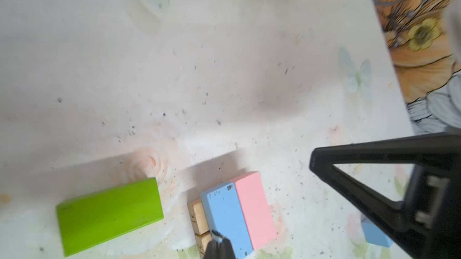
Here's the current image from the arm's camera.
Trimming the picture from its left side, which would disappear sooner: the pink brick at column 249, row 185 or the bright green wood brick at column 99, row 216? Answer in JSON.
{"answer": "the bright green wood brick"}
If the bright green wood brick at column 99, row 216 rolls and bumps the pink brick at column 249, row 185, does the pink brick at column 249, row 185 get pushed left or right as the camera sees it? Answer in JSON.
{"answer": "right"}
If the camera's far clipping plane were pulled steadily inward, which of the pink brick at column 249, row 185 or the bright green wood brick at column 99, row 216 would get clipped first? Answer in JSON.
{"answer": "the pink brick"}
